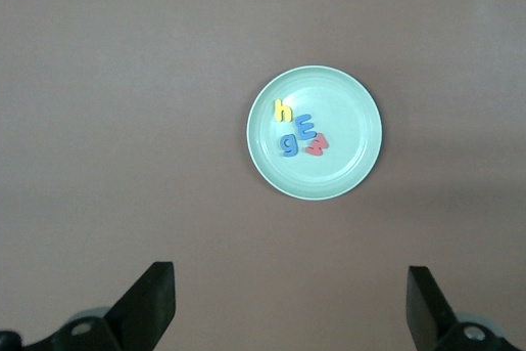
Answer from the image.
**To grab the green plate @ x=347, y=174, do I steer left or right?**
right

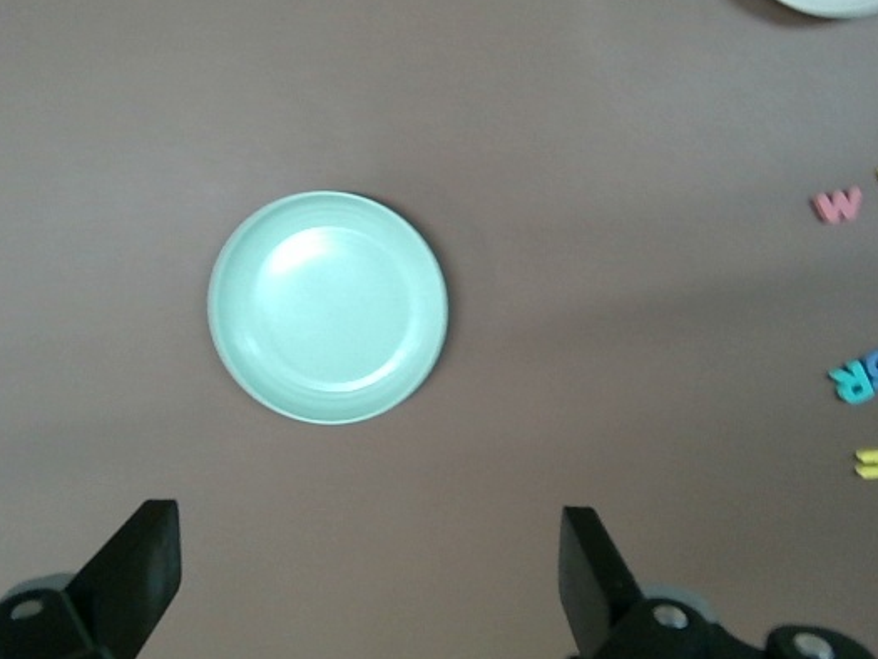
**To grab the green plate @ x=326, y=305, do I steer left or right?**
left

